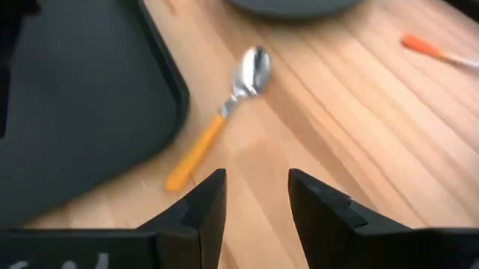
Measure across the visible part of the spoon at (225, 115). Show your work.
Actual size ~ 18.3 cm
Endpoints: (181, 187), (266, 51)
Size in pixels = sqrt((266 - 181)**2 + (187 - 51)**2) = 160 px
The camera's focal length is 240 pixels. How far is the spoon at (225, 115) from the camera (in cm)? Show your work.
Distance from the camera = focal length * actual size / size in pixels = 240 * 18.3 / 160 = 27.4 cm
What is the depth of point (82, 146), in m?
0.28
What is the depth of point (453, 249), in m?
0.04
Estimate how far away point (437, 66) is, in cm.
27.7
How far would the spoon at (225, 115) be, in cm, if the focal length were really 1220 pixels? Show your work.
Distance from the camera = focal length * actual size / size in pixels = 1220 * 18.3 / 160 = 139.5 cm
